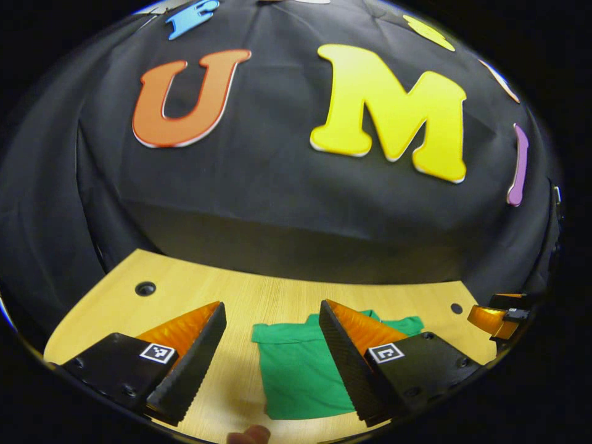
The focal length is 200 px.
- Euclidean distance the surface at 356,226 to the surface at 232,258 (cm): 29.2
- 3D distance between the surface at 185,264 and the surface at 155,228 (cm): 13.6
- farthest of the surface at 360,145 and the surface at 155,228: surface at 155,228
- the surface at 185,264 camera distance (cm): 45.5
